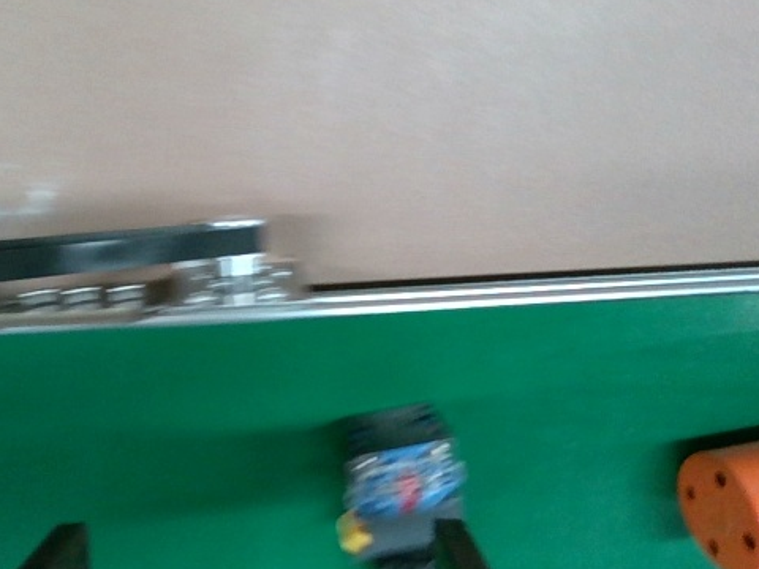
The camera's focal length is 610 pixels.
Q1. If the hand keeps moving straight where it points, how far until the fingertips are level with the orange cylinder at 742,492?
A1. 4.4 cm

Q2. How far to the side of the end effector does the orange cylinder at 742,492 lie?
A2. 16.2 cm right

